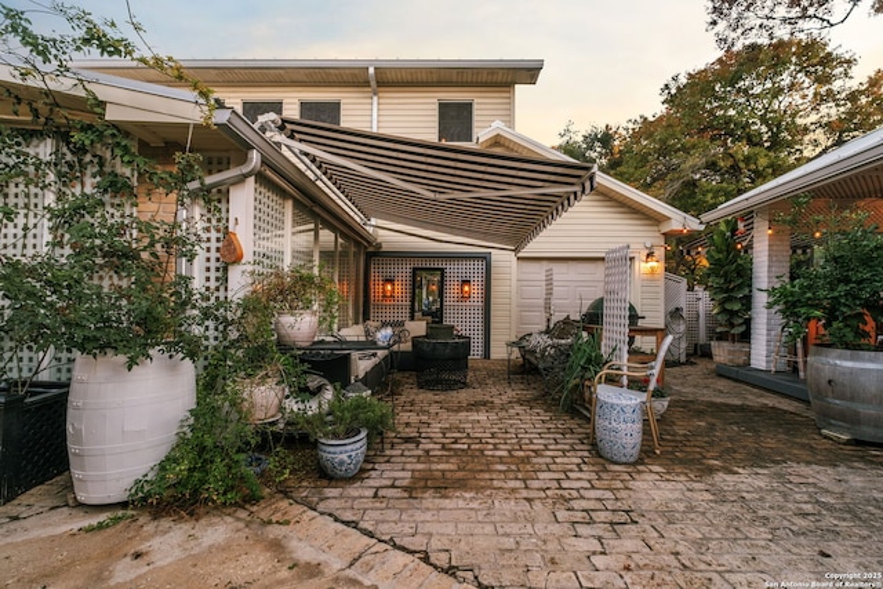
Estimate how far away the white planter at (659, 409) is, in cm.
422.7
